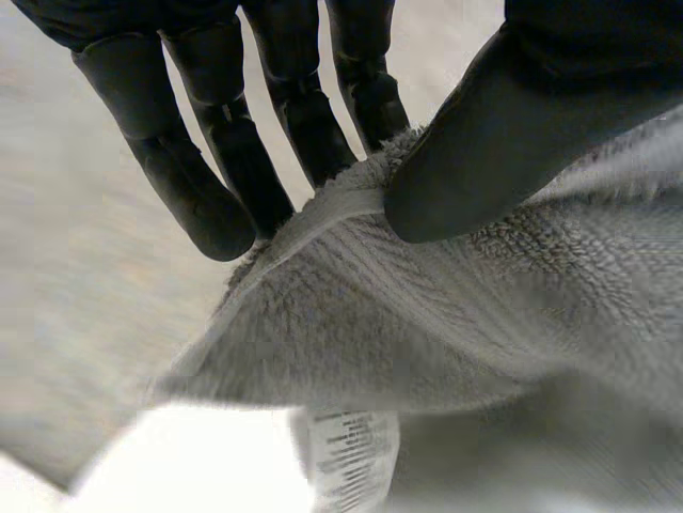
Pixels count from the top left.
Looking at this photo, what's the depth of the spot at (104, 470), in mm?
about 504 millimeters
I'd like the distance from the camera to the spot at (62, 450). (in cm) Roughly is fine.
about 54 centimeters
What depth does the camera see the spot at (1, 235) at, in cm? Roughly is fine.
about 49 centimeters
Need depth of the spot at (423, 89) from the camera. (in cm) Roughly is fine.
about 68 centimeters
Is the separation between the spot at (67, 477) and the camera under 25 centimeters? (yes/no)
no
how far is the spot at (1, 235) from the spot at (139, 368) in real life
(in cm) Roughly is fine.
about 23 centimeters
